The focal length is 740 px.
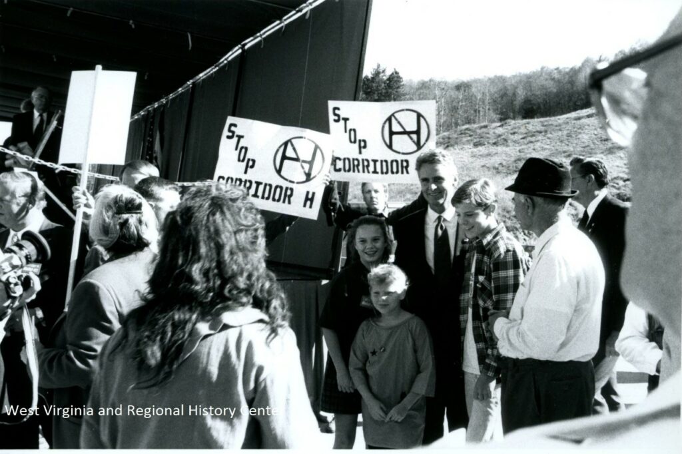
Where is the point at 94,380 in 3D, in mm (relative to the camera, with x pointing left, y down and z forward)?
(575, 359, 1740)

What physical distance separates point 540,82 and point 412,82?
1.40 meters

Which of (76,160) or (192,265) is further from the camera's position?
(76,160)

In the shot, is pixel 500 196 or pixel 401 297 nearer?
pixel 401 297

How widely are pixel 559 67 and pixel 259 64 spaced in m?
2.47

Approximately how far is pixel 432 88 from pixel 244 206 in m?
6.66

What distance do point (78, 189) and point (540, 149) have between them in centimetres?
972

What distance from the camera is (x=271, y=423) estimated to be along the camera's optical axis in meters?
1.64

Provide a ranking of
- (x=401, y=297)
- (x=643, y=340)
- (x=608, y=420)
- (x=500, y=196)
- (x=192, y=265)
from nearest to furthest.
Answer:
(x=608, y=420) < (x=192, y=265) < (x=643, y=340) < (x=401, y=297) < (x=500, y=196)

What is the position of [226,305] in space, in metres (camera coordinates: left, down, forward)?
(0.26, 0.18, 1.70)

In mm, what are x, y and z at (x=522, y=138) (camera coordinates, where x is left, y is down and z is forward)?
(-2890, -1405, 11859)

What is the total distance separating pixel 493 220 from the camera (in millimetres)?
3369

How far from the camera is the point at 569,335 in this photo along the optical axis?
2840 mm

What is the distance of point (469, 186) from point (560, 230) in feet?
1.91

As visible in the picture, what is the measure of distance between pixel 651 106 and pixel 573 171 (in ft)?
12.8

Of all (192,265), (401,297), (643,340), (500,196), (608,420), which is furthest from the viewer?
(500,196)

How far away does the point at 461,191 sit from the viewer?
338cm

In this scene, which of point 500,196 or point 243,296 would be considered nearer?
point 243,296

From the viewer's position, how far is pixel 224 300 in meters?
1.71

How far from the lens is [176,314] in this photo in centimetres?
167

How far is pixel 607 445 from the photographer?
0.43 m

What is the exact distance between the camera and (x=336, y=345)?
3656mm

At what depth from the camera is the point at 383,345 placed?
3398 mm
